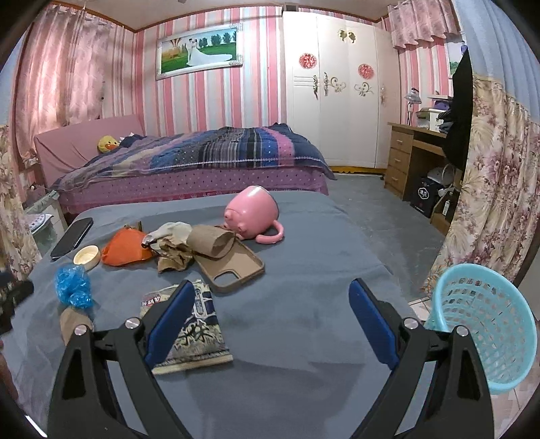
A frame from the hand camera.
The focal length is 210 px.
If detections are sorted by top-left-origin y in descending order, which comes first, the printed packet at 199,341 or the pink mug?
The printed packet.
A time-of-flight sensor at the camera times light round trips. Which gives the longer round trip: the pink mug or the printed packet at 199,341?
The pink mug.
